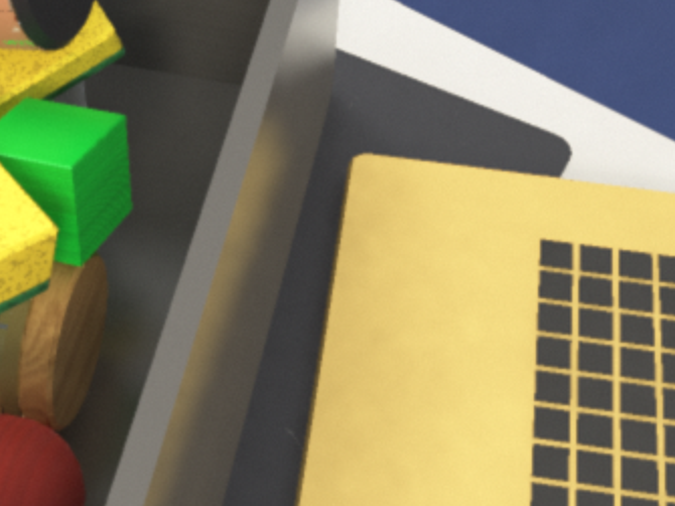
(1) Estimate how far from the lens the cube @ (67, 170) is.
Solution: Roughly 498 millimeters
(2) Estimate how far from the lens point (105, 87) is.
Solution: Roughly 706 millimeters
(3) Estimate how far from the lens point (49, 454) is.
Solution: Roughly 502 millimeters
(4) Estimate how far from the lens point (397, 212) is.
Solution: Roughly 653 millimeters
(5) Estimate how far from the lens point (625, 448) is.
Solution: Roughly 579 millimeters
(6) Estimate how far from the lens point (508, 11) is.
Solution: Roughly 1928 millimeters
(7) Estimate depth: point (260, 363).
Solution: Roughly 610 millimeters
(8) So how far away from us is point (79, 123) in this picture?
Solution: Roughly 526 millimeters
